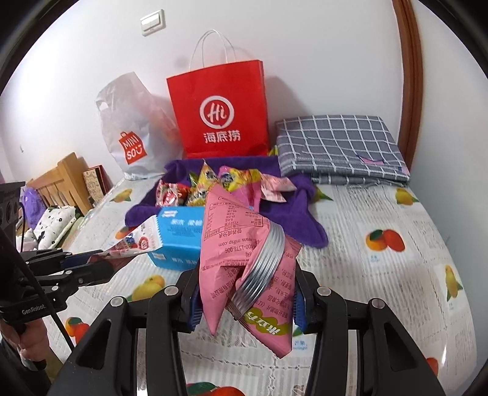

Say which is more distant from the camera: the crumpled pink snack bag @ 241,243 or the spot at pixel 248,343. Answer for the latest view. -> The spot at pixel 248,343.
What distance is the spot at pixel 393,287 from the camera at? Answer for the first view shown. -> 18.9 cm.
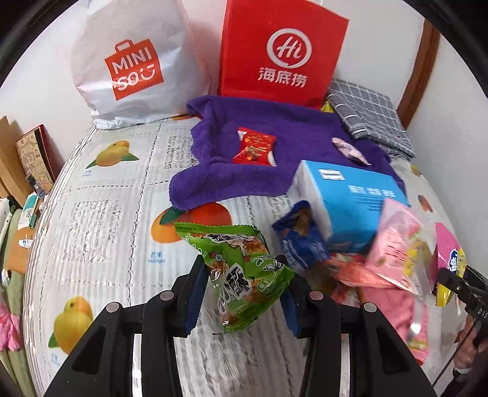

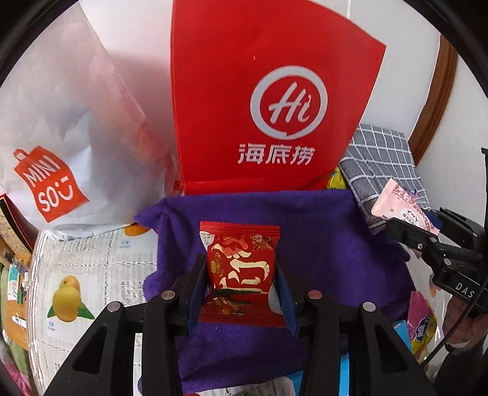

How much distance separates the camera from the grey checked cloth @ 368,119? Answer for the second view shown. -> 33.9 cm.
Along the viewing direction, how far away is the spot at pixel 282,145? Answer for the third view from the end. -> 42.1 cm.
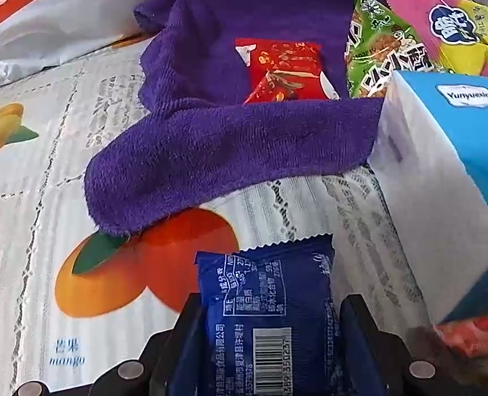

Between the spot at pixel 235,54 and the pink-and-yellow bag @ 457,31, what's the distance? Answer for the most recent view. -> 16.1 cm.
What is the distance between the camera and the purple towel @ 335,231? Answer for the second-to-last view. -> 25.5 cm.
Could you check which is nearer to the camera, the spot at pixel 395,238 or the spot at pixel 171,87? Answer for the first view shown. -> The spot at pixel 395,238.
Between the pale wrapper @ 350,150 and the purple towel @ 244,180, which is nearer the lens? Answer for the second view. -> The purple towel.
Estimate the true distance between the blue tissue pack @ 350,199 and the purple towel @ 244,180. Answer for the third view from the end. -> 11.0 cm.
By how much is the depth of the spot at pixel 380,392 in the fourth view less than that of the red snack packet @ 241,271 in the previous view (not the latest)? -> 3.3 cm.
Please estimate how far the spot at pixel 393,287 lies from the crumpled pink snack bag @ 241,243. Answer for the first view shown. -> 25.0 cm.
